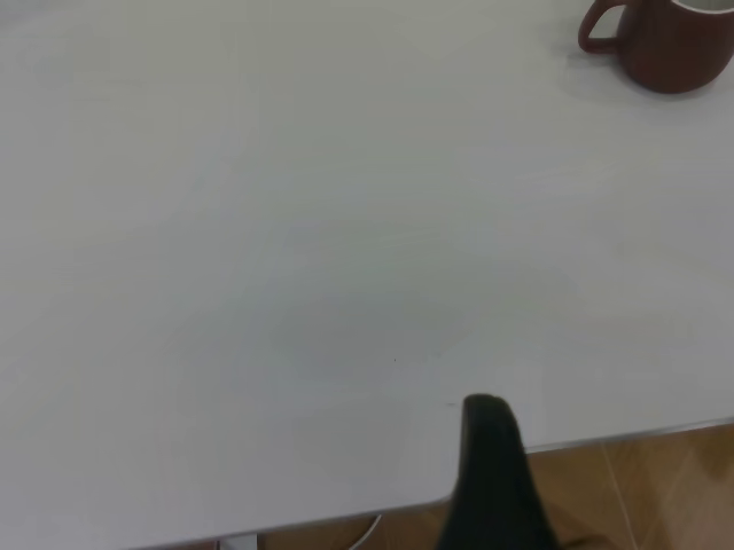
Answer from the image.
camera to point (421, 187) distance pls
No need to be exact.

55 centimeters

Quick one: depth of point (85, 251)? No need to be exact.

54 centimeters

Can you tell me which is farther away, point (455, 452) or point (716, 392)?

point (716, 392)

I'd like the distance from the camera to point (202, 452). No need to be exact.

47 centimeters

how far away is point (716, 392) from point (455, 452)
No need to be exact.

44 centimeters

